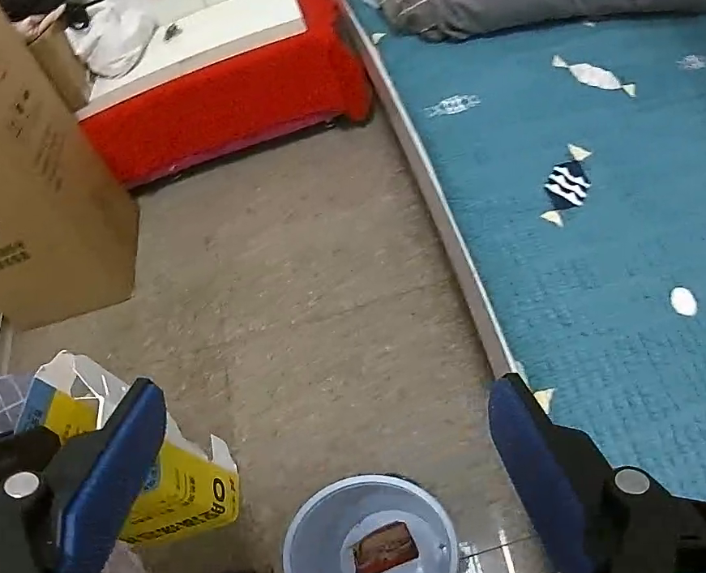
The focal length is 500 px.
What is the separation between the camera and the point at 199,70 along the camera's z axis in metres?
1.18

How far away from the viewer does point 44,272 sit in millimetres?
1122

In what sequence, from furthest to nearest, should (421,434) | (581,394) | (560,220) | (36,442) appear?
(421,434)
(560,220)
(581,394)
(36,442)

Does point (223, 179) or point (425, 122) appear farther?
point (223, 179)

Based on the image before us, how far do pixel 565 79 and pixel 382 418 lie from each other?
74.4 cm

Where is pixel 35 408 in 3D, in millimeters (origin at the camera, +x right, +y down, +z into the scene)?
(-117, 48, 155)

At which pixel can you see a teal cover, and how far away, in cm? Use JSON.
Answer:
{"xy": [650, 237], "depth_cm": 60.5}

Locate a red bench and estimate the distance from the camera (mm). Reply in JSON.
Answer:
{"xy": [228, 108], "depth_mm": 1265}

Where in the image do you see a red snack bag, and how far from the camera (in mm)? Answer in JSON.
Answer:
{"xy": [384, 549], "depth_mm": 774}

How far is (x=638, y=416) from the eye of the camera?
49.0 cm

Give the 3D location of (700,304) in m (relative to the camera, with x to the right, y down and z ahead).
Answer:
(0.454, 0.032, 0.537)

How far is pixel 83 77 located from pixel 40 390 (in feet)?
4.41

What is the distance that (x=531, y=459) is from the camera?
0.292 ft

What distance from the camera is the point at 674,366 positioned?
50.7 cm

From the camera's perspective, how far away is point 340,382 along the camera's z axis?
105.1 cm

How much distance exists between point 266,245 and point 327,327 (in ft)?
1.02

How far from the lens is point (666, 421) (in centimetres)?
47.7

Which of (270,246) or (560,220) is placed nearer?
(560,220)

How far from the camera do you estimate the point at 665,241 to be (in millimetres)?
596

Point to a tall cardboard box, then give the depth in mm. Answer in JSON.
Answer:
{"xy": [2, 189], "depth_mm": 890}

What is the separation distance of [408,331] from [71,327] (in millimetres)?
940
